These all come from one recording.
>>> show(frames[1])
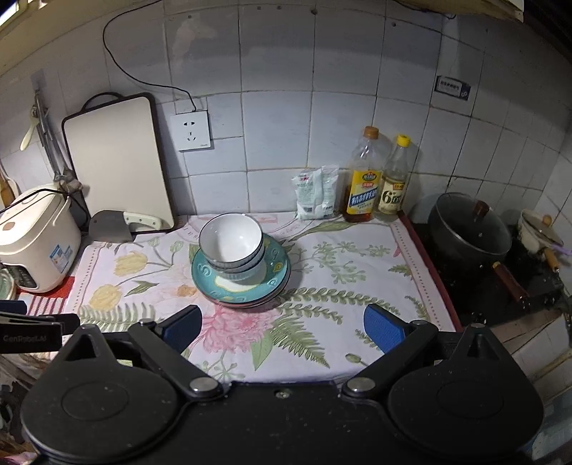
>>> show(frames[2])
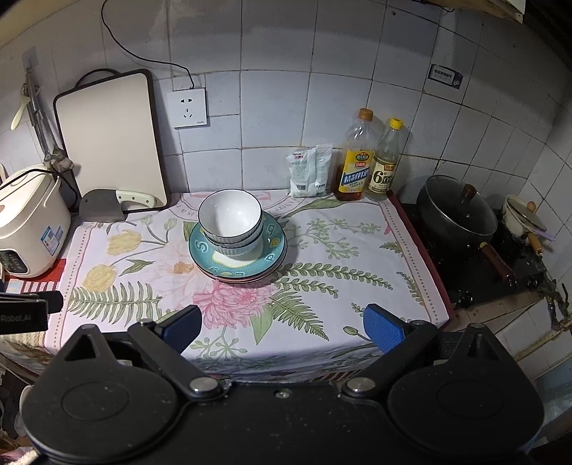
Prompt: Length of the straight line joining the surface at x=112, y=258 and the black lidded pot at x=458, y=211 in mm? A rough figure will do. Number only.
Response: 889

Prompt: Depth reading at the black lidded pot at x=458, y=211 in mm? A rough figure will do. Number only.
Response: 603

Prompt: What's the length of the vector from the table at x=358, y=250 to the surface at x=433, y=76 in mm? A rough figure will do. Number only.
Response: 496

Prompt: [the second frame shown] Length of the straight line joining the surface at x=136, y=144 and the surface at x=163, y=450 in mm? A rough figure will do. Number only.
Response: 638

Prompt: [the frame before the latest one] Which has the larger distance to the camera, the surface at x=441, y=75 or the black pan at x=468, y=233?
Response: black pan at x=468, y=233

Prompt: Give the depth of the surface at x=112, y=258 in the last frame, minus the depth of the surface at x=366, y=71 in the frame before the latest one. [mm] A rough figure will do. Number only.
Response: 77

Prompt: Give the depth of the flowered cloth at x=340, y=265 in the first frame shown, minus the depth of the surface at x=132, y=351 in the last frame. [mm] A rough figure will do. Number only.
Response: 517

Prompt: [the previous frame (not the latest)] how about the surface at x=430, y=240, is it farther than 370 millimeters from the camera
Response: yes

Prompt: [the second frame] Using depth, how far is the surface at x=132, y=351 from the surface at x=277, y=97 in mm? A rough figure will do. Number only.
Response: 586

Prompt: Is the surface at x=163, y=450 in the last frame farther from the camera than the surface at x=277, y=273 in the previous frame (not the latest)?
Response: no

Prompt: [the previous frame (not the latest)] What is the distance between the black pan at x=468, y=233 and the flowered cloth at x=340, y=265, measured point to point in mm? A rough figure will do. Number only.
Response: 346

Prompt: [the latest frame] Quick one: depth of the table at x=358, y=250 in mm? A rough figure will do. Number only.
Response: 602

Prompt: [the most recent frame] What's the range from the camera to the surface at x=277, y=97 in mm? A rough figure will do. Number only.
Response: 529

